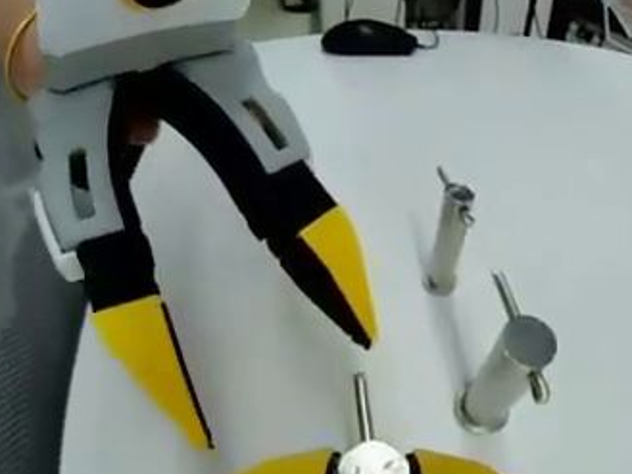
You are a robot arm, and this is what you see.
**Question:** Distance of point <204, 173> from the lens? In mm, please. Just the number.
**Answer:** 296

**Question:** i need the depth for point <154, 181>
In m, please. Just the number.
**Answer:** 0.30

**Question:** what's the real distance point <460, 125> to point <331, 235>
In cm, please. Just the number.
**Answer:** 23

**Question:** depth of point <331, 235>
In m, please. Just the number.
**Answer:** 0.14

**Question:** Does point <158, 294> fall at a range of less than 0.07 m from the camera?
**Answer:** Nope

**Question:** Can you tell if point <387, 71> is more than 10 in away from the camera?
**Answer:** Yep

